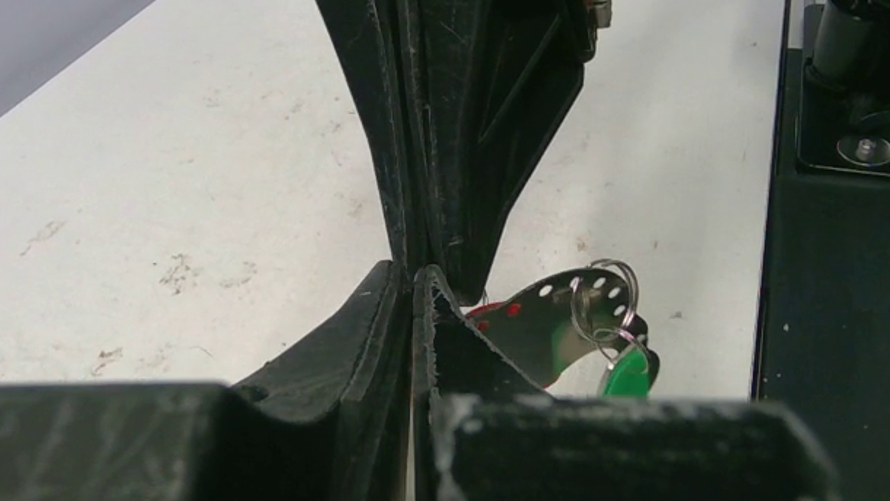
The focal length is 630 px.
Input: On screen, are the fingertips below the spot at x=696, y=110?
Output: Yes.
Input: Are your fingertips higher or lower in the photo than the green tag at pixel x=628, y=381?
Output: In the photo, the fingertips appear higher than the green tag at pixel x=628, y=381.
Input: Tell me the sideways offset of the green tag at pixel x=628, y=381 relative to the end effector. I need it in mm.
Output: Best guess: 65 millimetres to the right.
